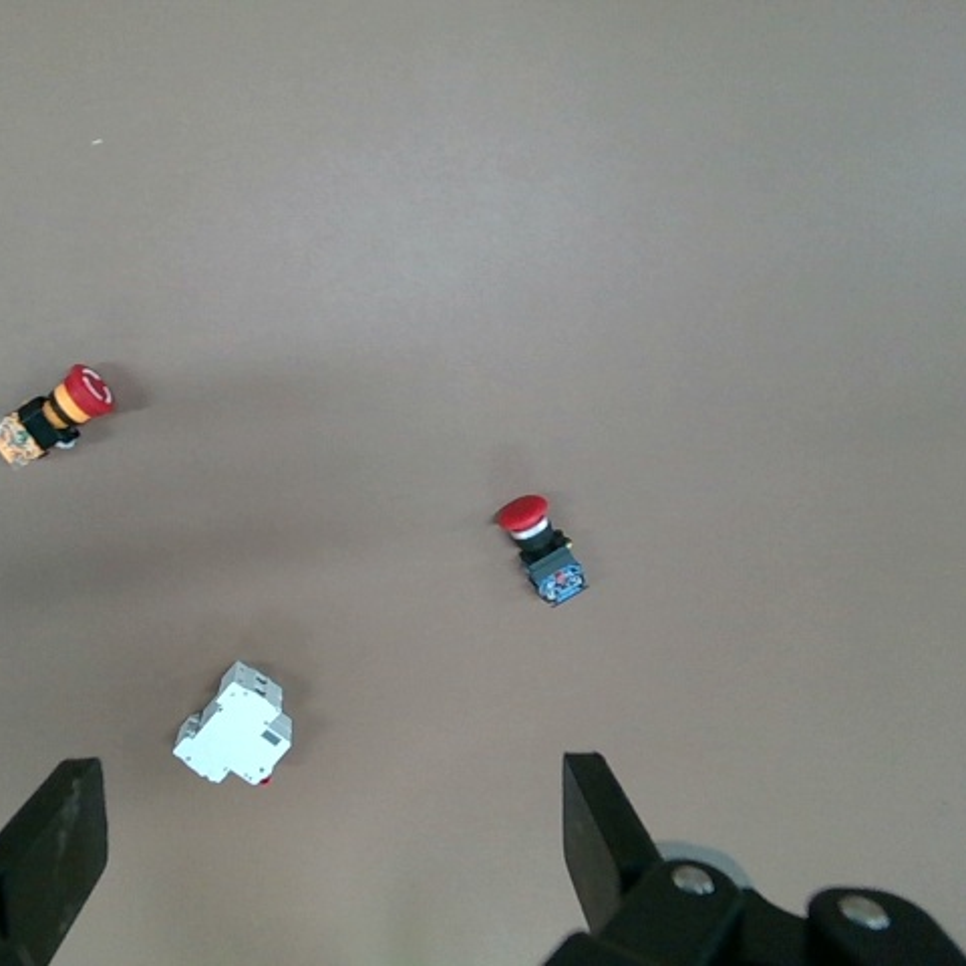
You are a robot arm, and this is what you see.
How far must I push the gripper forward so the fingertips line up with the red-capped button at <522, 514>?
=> About 396 mm, forward only.
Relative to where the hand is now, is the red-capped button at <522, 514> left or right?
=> Right.
